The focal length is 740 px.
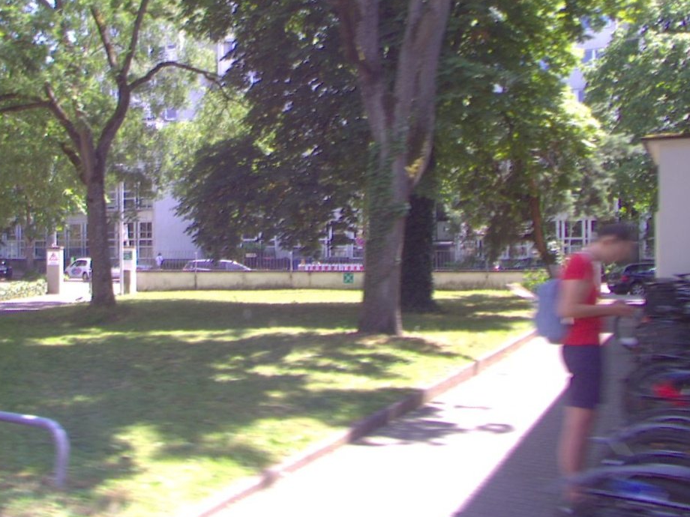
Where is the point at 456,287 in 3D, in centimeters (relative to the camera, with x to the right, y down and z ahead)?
(423, 108, 3010)

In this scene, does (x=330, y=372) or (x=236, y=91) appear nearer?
(x=330, y=372)

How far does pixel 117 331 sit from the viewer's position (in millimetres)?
12555

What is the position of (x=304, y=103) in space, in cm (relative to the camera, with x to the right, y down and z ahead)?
(-108, -384, 1893)

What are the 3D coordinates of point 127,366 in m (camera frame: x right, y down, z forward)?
(-2.58, 1.24, 8.48)

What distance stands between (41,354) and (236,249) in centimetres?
1133

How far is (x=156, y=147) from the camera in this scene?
881 inches

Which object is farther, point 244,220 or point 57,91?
point 244,220

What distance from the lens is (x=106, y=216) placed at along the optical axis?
1573cm

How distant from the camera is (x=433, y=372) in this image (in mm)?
8924

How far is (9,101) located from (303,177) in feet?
24.2

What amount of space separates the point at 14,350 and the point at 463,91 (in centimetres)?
947

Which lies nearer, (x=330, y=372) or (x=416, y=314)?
(x=330, y=372)

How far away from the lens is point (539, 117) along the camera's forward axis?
65.3 feet

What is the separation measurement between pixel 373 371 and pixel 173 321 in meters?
7.04

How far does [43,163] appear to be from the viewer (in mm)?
18949

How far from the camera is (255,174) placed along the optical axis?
837 inches

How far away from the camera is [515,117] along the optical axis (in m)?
22.9

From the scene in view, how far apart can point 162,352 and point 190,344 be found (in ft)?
3.19

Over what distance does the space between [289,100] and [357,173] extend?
3.29 metres

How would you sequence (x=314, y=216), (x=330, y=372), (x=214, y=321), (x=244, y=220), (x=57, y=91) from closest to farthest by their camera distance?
(x=330, y=372)
(x=214, y=321)
(x=57, y=91)
(x=244, y=220)
(x=314, y=216)

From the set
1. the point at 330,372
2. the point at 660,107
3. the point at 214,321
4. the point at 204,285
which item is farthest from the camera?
the point at 660,107

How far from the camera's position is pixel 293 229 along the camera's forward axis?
17.8m
